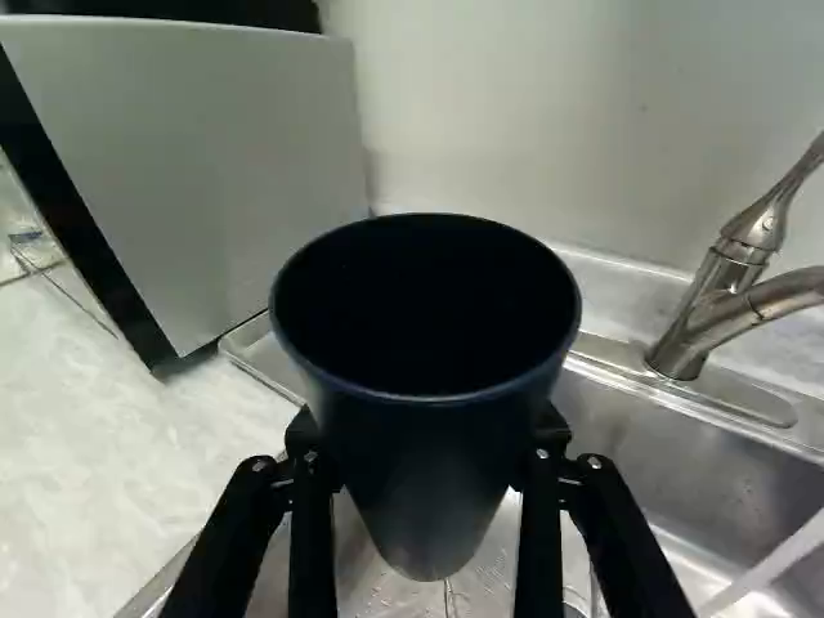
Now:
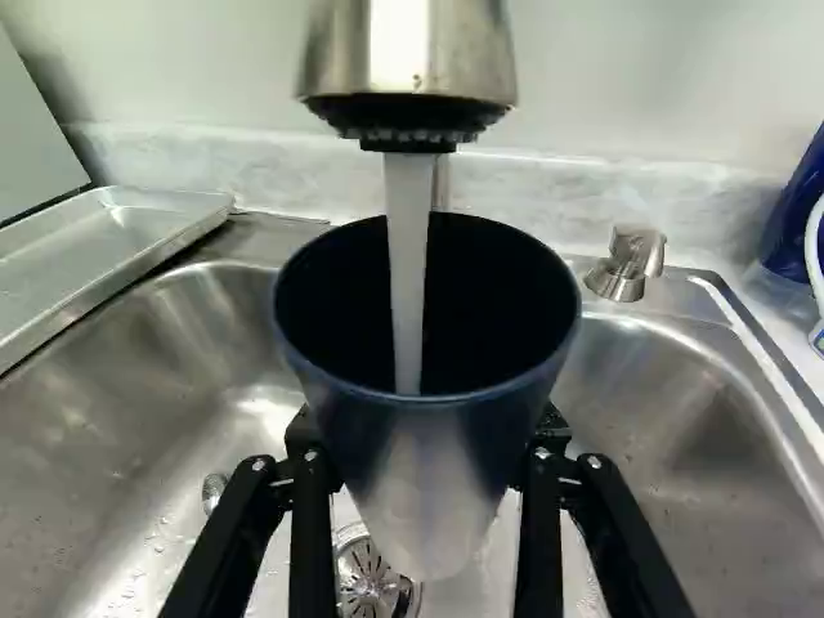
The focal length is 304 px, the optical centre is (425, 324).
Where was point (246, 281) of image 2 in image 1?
hidden
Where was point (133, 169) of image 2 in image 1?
hidden
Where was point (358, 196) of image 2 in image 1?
[597, 299]
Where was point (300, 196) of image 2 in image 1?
hidden
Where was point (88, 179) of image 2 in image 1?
hidden
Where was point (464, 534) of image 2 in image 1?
moved
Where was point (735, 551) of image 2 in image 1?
out of view
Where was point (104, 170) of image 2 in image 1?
hidden
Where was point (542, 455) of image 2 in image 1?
on the gripper
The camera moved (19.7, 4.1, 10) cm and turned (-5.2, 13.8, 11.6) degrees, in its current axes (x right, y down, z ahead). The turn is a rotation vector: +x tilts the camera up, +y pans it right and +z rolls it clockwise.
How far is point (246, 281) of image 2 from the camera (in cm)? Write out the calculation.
Same point in image 1: hidden, so can't triangulate
Depth by eye: about 31.4 cm
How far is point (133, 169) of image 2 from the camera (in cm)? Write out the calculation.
Same point in image 1: hidden, so can't triangulate
Depth by eye: about 39.7 cm
